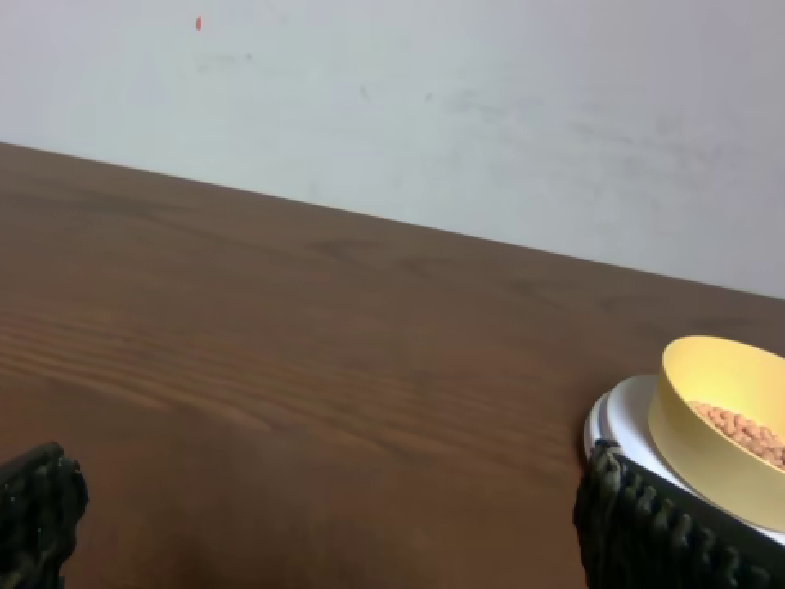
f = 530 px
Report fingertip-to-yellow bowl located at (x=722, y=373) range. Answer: It's 34.1 cm.
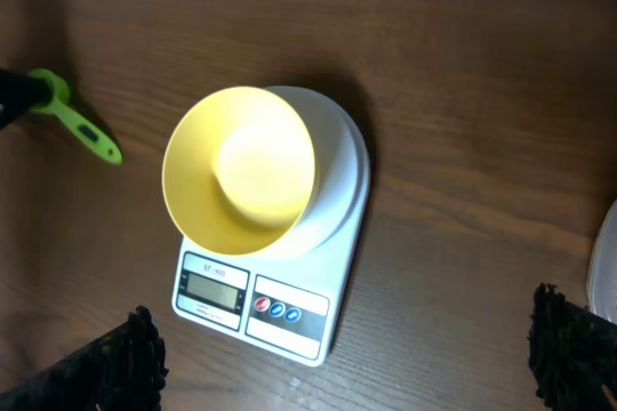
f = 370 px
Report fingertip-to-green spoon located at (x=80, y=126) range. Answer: It's 41.1 cm.
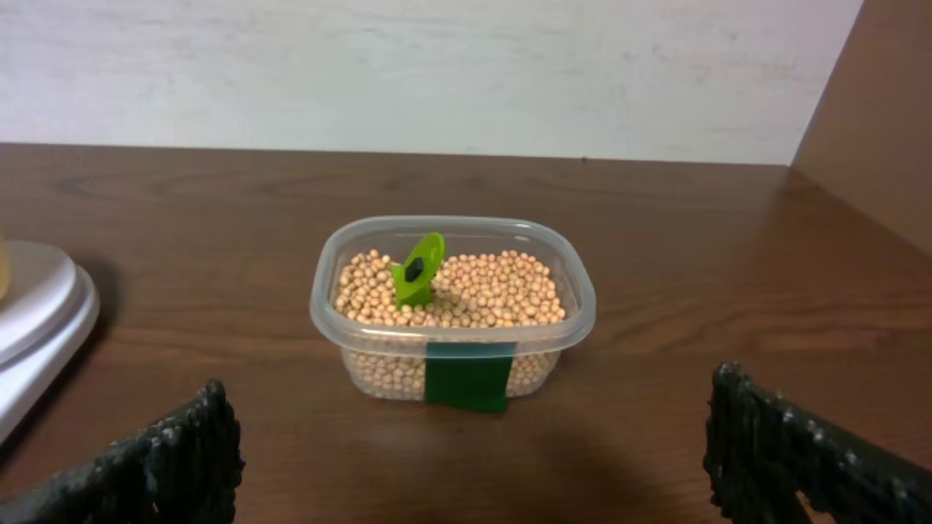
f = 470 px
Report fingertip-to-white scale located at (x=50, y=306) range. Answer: It's 30.8 cm.
